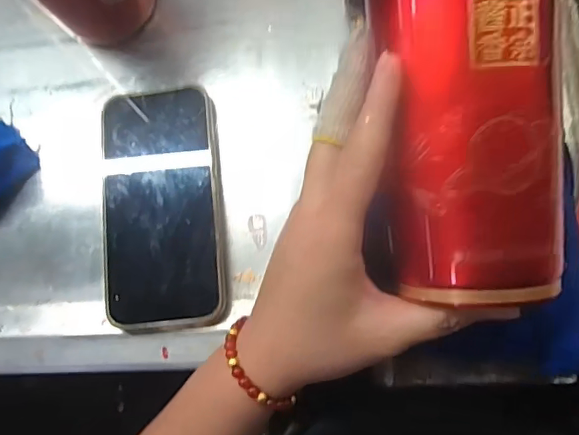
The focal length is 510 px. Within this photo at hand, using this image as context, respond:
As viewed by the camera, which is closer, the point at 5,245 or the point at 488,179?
the point at 488,179

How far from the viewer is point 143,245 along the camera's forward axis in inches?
13.02

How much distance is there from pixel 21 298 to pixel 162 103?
164mm

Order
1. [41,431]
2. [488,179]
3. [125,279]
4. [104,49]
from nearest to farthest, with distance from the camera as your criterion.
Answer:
[488,179]
[125,279]
[104,49]
[41,431]

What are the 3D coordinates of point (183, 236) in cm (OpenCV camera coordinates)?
(-6.8, 1.2, 32.9)

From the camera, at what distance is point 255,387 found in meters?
0.257

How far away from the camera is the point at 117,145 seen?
0.347 meters

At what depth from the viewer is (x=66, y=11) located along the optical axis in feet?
1.096

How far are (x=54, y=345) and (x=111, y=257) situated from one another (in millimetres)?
70

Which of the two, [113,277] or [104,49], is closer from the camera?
[113,277]

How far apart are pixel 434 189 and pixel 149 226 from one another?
0.193 meters

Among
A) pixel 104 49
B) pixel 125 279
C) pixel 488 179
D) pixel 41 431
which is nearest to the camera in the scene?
pixel 488 179

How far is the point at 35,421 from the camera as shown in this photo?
119.1 centimetres

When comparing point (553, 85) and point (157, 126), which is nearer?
point (553, 85)

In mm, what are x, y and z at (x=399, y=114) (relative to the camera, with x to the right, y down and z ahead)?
(50, -47, 231)

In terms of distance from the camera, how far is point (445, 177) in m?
0.213

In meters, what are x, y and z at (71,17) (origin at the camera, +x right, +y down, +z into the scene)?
(-0.145, -0.134, 0.340)

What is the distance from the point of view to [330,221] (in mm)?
229

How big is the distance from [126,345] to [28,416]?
1048 millimetres

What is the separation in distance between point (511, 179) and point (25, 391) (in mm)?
1268

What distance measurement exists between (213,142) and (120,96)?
0.075 m

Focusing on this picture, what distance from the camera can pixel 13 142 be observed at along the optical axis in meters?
0.355

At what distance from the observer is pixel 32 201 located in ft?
1.184
